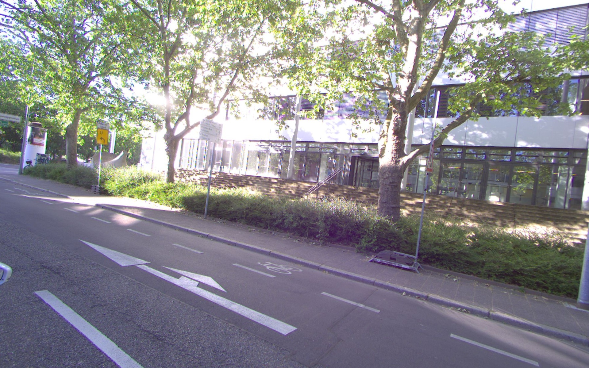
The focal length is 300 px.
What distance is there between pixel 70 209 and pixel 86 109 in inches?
502

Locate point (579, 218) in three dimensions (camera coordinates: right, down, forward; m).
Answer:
(11.31, 1.02, 12.09)

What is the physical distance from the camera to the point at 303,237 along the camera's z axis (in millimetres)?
9329

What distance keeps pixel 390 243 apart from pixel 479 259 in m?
2.04

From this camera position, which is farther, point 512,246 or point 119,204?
point 119,204

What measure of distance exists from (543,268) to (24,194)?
17721 mm

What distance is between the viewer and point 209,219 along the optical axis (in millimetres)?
11435

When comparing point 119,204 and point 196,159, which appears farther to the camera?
point 196,159

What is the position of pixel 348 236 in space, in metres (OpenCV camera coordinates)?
(1.54, 1.23, 8.73)

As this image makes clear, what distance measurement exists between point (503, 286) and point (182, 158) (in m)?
31.9

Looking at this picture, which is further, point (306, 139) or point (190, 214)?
point (306, 139)

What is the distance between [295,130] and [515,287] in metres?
15.9

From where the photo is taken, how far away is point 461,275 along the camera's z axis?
7.00m

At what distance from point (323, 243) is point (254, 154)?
20799 millimetres

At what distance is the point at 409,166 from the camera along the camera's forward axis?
339 inches

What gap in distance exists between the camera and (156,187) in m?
13.7

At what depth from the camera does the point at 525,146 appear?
665 inches

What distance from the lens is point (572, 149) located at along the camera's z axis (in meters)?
15.9

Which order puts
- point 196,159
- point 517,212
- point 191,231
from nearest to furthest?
point 191,231
point 517,212
point 196,159

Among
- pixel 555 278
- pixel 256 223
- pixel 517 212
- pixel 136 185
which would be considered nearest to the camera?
pixel 555 278

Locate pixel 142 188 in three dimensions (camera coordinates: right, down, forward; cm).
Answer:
(-701, -18, 1387)

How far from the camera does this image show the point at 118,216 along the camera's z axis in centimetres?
1030

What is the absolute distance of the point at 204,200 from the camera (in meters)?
12.2
